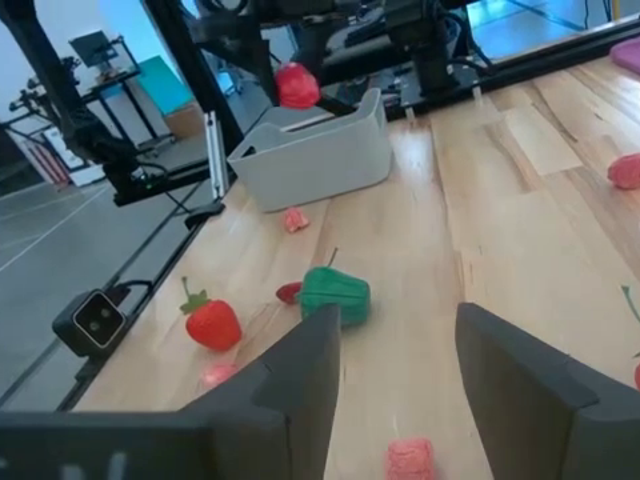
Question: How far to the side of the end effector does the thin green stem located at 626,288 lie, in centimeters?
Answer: 15.2 cm right, roughly.

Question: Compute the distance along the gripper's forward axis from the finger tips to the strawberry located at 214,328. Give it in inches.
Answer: 8.2 in.

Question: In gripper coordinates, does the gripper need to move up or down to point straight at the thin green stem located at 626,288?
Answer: It's down.

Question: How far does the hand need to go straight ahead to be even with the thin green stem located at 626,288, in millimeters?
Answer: Estimated 145 mm.

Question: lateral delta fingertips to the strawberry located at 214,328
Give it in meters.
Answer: It comes to 0.133 m left.

